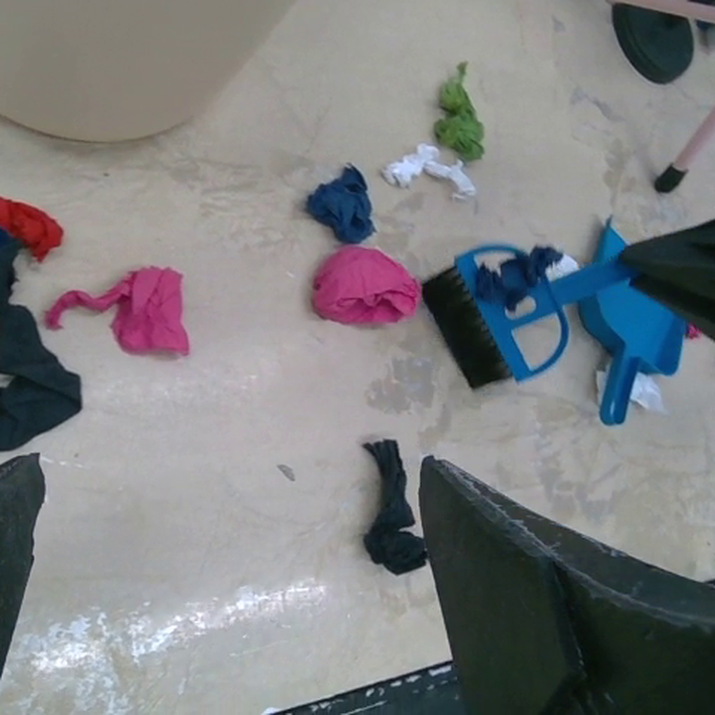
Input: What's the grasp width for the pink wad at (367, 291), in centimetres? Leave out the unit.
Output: 4.9
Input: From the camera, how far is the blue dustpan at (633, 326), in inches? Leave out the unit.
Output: 22.2
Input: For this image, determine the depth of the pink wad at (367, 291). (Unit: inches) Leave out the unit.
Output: 16.2
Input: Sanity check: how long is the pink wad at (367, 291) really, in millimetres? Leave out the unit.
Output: 70
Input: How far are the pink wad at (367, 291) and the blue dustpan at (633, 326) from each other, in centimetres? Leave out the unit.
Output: 30.5
